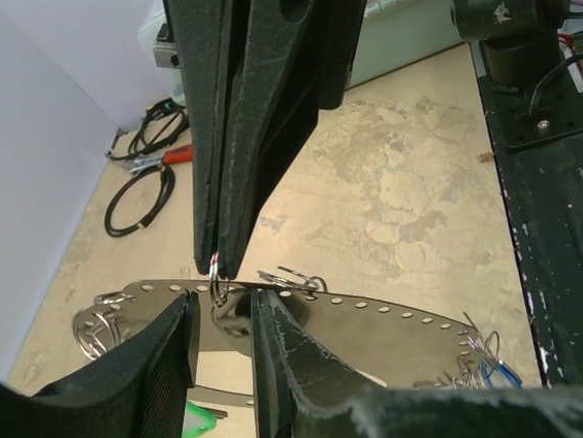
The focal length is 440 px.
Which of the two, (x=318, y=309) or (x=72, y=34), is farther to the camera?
(x=72, y=34)

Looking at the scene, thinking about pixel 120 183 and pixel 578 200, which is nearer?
pixel 578 200

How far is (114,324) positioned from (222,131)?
0.090m

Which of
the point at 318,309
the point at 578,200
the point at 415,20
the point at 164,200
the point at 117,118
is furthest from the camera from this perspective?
the point at 117,118

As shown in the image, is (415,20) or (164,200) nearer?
(415,20)

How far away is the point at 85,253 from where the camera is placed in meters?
0.745

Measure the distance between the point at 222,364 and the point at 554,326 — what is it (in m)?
0.307

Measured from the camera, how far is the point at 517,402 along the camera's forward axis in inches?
1.38

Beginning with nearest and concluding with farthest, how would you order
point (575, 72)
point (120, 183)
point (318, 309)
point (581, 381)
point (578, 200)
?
point (318, 309)
point (581, 381)
point (578, 200)
point (575, 72)
point (120, 183)

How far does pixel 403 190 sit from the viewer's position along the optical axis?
496 millimetres

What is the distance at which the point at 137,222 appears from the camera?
0.702 m

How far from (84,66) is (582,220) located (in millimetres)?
903

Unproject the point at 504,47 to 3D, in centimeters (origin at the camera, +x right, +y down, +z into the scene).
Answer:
(19.8, -16.1, 43.5)

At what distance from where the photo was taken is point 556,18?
40.4cm

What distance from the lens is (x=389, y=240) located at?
466 mm

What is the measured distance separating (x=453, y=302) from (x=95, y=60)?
32.57 inches

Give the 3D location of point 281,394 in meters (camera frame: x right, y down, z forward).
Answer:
(-0.002, 0.028, 0.070)

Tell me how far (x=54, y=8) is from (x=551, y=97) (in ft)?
2.700

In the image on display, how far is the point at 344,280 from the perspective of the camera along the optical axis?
46.3 cm

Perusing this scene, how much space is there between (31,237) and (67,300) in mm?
166

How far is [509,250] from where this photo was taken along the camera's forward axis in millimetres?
402

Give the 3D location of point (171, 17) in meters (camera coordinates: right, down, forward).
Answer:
(-0.033, -0.055, 0.120)

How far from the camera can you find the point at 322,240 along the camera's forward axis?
50.8 cm
